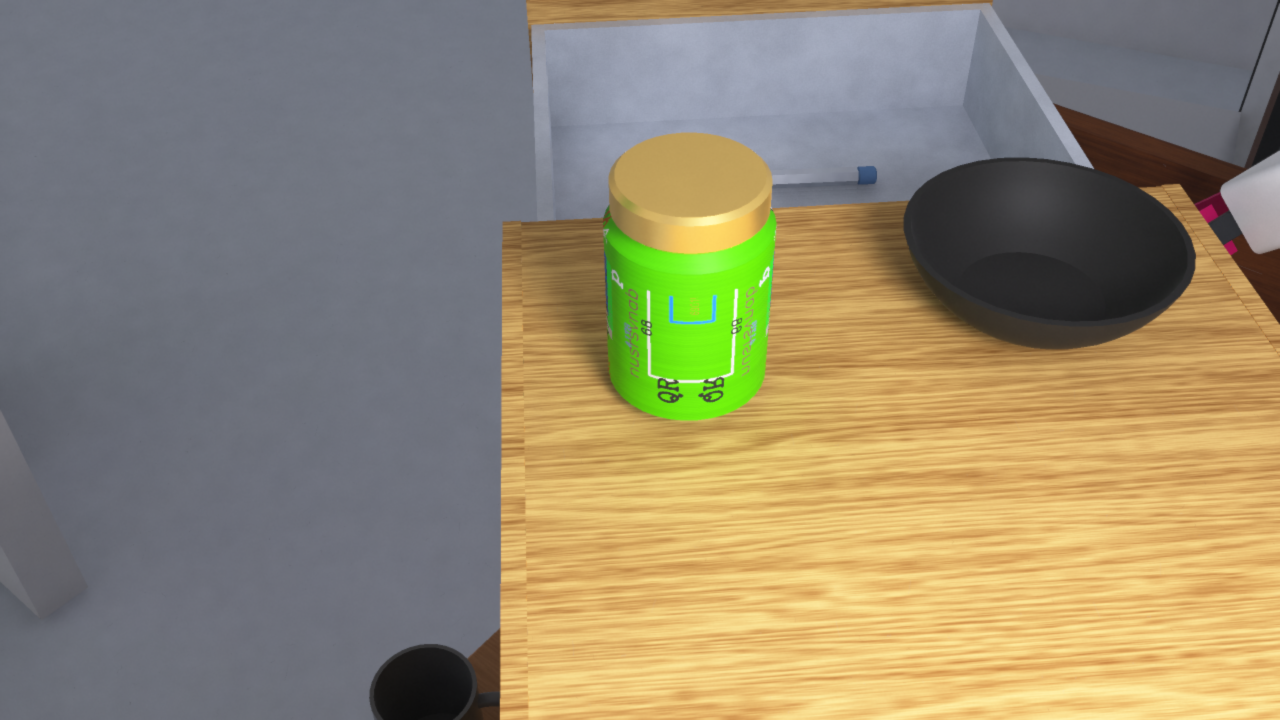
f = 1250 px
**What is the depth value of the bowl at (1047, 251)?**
approx. 0.537 metres

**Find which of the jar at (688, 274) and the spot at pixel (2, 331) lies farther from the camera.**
the spot at pixel (2, 331)

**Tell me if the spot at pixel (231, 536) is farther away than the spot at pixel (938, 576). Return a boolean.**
true

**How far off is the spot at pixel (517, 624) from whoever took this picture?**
approx. 0.401 metres

